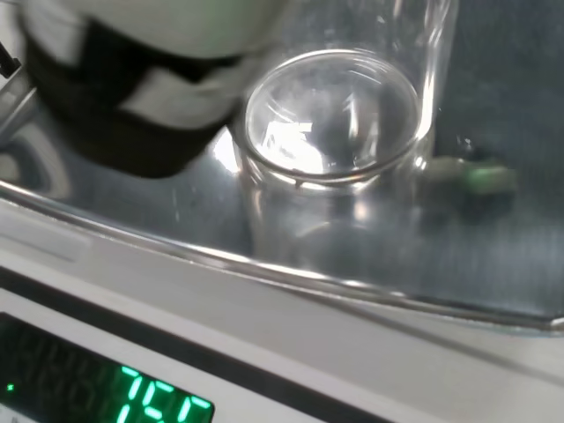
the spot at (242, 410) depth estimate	17.4 centimeters
